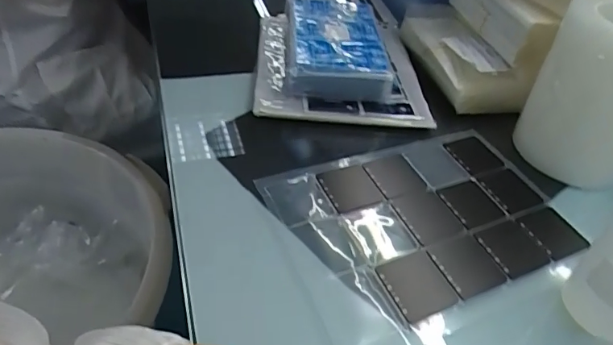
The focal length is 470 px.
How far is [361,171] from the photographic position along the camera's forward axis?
46.4 cm

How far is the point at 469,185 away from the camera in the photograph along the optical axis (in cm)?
47.0

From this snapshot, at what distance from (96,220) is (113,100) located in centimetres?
23.3

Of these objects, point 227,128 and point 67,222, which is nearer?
point 227,128

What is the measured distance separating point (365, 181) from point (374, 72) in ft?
0.447

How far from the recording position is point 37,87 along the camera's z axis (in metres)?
0.843

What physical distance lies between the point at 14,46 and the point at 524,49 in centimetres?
80.7

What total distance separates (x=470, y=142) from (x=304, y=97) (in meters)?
0.195

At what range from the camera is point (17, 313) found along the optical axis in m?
0.355

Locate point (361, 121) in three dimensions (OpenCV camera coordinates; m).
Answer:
(0.063, -0.058, 0.522)

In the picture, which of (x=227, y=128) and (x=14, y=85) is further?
(x=14, y=85)

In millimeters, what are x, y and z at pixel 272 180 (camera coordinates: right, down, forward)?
(-32, 7, 450)

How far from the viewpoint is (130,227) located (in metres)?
0.735

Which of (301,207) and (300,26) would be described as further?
(300,26)

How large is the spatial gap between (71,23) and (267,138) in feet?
1.908

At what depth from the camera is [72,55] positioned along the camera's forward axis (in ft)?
2.802

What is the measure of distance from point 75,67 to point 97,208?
28.2 cm

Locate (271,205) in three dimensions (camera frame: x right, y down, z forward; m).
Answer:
(-0.031, 0.030, 0.429)

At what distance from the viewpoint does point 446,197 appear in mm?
450

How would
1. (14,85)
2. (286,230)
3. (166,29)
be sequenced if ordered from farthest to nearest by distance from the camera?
(166,29) → (14,85) → (286,230)

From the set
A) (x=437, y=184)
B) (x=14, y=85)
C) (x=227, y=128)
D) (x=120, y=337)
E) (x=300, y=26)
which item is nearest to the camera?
(x=120, y=337)

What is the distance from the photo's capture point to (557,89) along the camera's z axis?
48.6 cm

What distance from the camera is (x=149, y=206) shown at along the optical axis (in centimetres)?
71.6
